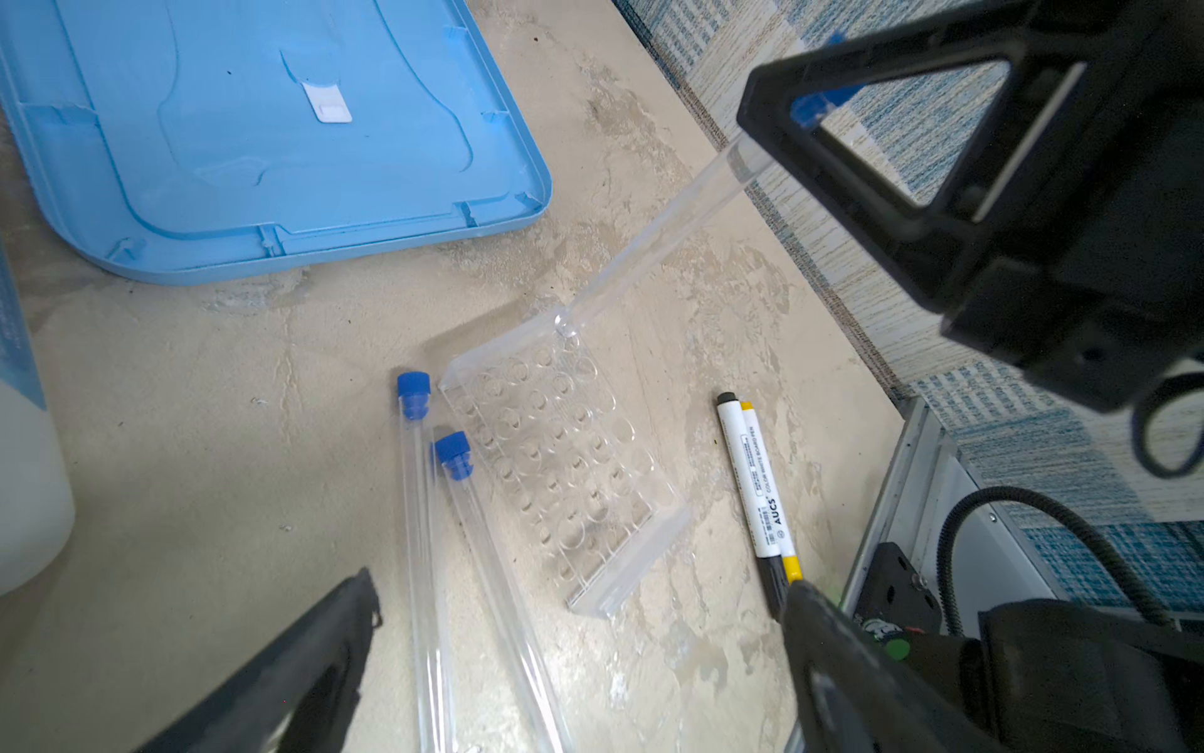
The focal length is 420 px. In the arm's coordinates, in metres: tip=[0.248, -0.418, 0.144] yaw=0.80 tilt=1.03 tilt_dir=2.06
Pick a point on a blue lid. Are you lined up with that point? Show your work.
Blue lid: pixel (253, 137)
Where the gripper would land if it went straight down: (448, 606)
Gap right in the picture: about -0.131 m
Gap up in the picture: about 0.206 m
Picture right, in the arm's axes = (cos(yaw), sin(yaw)) = (cos(0.80), sin(0.80)) = (0.697, 0.717)
Picture up, in the arm's axes = (-sin(yaw), cos(yaw)) = (-0.717, 0.697)
Move = gap right * picture right + gap up * picture up = -0.131 * (0.697, 0.717) + 0.206 * (-0.717, 0.697) = (-0.239, 0.050) m
Goal = tip + move = (0.248, -0.418) + (-0.239, 0.050) = (0.009, -0.368) m
Distance to move = sqrt((-0.239)^2 + 0.050^2) = 0.244 m
Lined up (within 0.02 m)? 0.244 >= 0.02, so no
